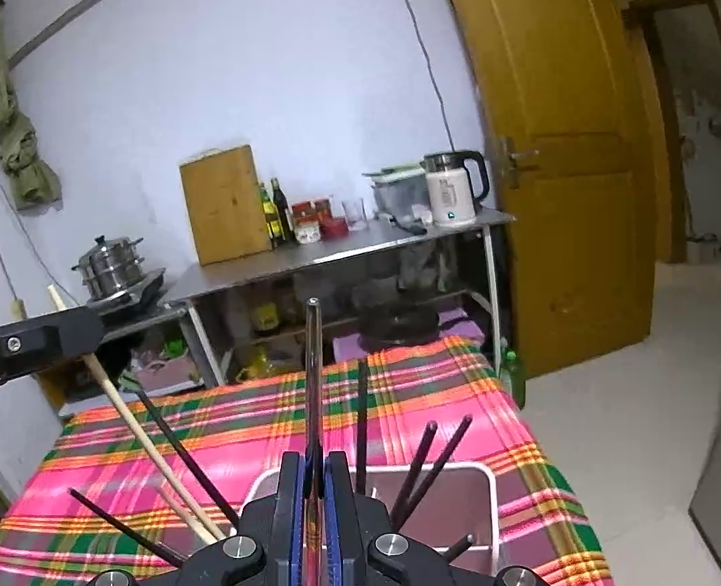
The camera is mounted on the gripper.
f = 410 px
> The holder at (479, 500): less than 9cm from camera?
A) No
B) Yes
A
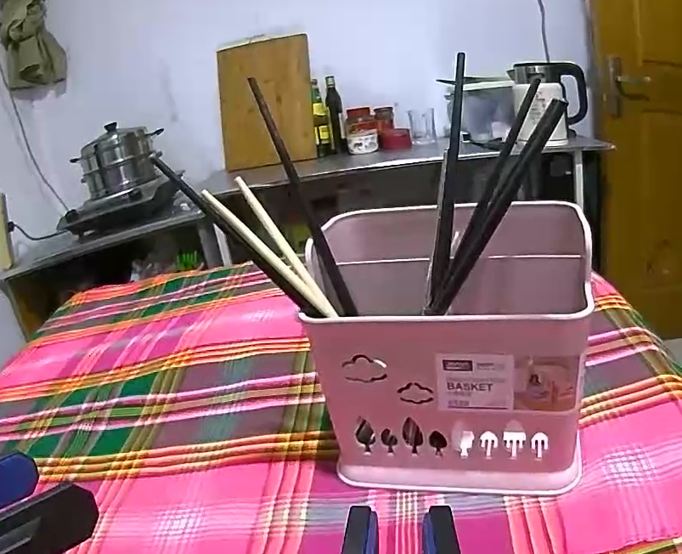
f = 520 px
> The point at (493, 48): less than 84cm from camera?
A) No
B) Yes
A
